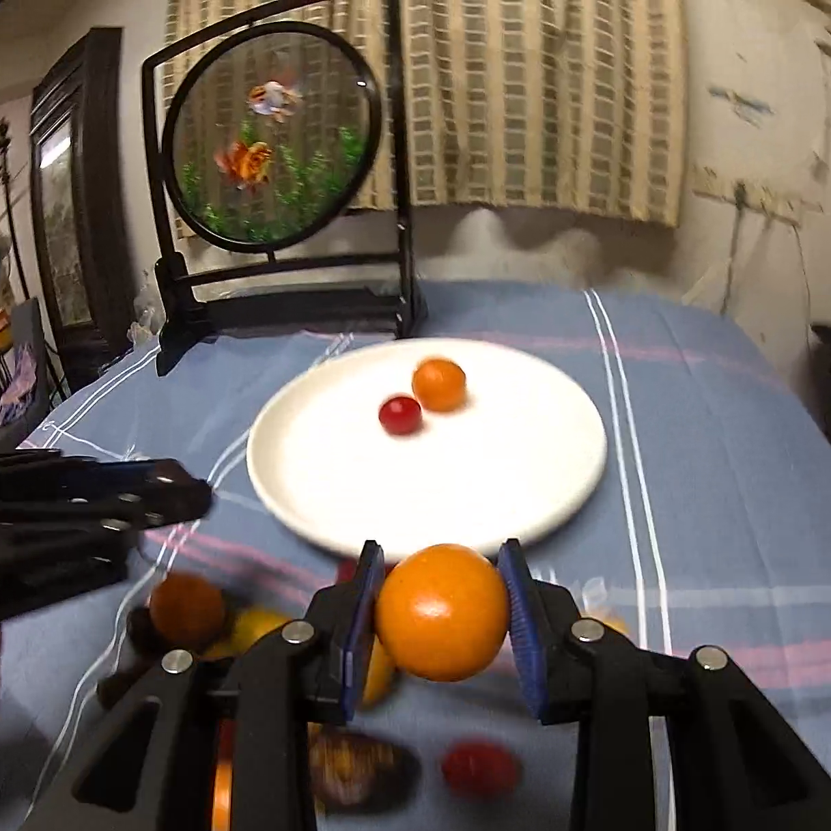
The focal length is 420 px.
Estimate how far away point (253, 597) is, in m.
0.215
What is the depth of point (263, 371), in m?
0.423
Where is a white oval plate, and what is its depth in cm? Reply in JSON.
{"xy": [497, 470], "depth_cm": 28.9}
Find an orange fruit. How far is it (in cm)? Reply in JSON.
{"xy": [440, 608], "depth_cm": 8.9}
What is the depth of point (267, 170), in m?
0.373
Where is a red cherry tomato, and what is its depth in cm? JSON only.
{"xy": [402, 414], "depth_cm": 30.8}
